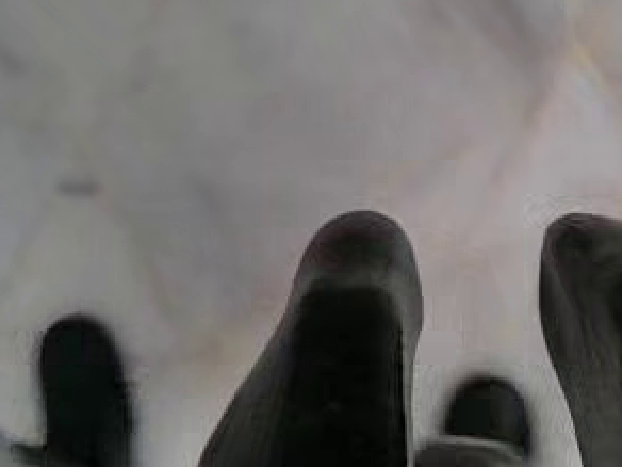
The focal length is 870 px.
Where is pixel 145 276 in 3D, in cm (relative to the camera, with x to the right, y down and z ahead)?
(-13.1, 3.4, 71.1)

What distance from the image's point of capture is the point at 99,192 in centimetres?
72.7

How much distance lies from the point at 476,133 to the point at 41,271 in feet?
1.23

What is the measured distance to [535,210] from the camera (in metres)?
0.64

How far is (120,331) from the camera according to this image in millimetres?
714

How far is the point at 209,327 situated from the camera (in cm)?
69.6

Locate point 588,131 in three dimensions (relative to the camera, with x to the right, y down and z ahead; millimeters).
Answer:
(212, -77, 636)

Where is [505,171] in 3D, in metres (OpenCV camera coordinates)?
(0.150, -0.047, 0.648)

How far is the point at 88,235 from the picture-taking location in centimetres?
72.6

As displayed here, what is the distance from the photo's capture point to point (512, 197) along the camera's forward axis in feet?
2.12

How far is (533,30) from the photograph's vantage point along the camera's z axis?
650 mm

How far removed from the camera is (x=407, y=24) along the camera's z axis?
2.210ft

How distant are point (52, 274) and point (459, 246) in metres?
0.34

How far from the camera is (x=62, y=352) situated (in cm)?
65.2
